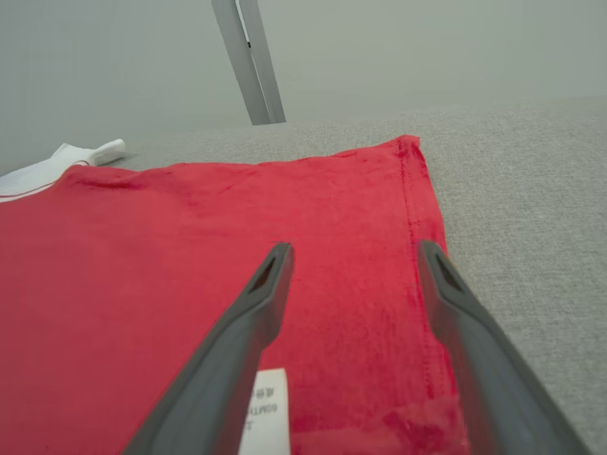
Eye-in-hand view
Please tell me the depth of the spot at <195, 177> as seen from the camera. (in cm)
24.2
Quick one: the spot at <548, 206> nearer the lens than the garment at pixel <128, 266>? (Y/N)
Y
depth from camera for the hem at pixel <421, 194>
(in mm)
181
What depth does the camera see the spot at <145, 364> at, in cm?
14.2
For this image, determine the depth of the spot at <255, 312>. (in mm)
80
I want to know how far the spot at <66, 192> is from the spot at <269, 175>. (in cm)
17.7
